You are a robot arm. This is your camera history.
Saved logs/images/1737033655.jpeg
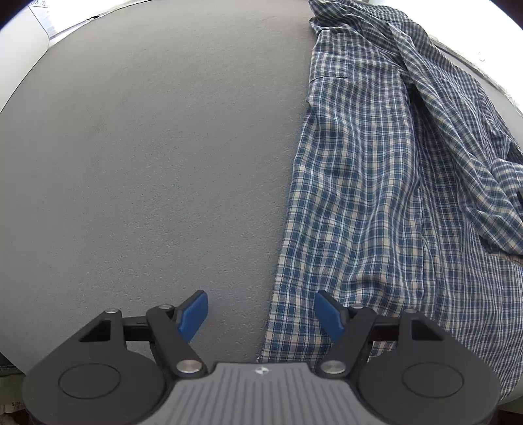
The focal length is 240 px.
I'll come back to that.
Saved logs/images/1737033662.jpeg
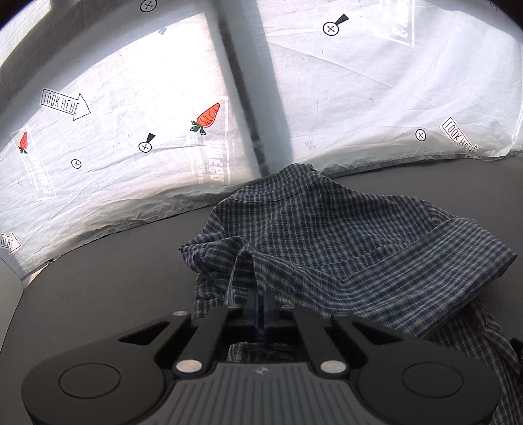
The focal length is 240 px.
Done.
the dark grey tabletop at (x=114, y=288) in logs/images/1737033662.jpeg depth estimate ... 35 cm
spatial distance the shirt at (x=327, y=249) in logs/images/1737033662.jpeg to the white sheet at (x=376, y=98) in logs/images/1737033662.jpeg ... 28 cm
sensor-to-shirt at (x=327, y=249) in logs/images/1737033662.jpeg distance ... 30 cm
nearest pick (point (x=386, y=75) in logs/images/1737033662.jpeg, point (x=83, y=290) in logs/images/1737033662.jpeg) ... Point (x=386, y=75) in logs/images/1737033662.jpeg
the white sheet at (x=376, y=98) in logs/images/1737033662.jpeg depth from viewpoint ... 33 cm
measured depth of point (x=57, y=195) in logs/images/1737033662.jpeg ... 42 cm
